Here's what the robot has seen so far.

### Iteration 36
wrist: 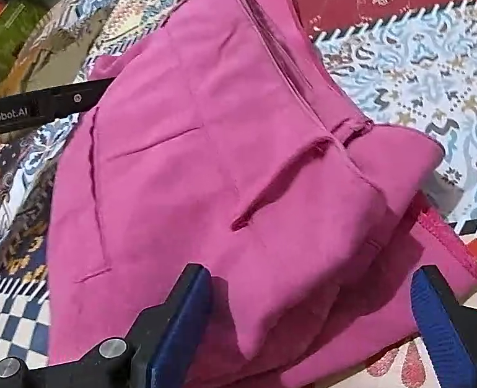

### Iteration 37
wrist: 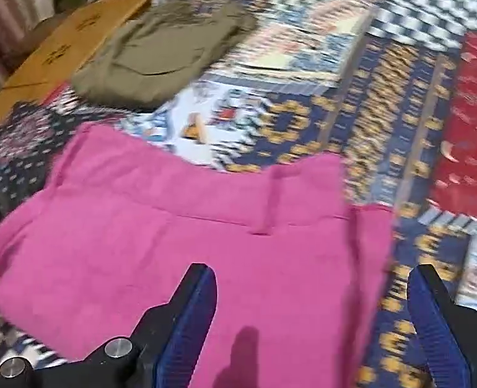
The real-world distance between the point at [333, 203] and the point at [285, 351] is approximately seventy-six millimetres.
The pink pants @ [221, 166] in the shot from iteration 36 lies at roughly one hundred forty millimetres from the camera.
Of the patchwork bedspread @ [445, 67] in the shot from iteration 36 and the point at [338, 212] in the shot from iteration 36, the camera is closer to the point at [338, 212] in the shot from iteration 36.
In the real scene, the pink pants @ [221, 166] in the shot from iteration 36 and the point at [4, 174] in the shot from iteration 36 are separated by four hundred seven millimetres, point to point.
